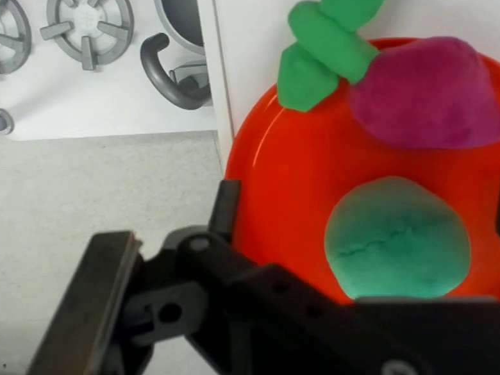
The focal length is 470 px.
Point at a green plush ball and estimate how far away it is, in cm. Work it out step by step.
Location: (397, 240)
Endpoints: (324, 237), (468, 236)
Size in pixels = √((468 - 324)² + (237 - 236)²) = 144 px
Physical size ≈ 6.6 cm
Depth = focal length · physical size / size in pixels = 470 · 6.6 / 144 = 21.5 cm
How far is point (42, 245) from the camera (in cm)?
142.8
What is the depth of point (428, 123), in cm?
20.7
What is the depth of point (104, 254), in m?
0.106
